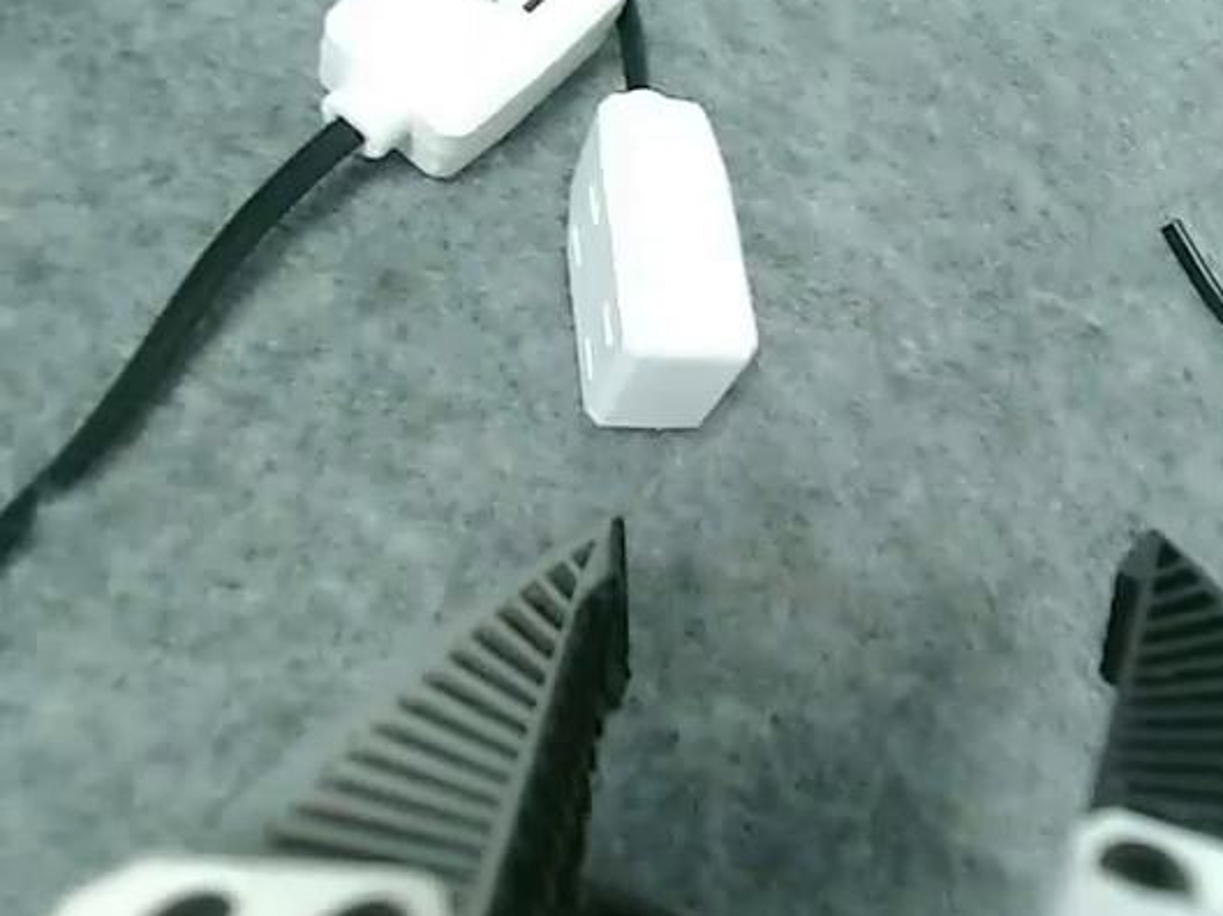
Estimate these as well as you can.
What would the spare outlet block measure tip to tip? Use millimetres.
56 millimetres
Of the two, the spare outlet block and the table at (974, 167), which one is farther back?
the table
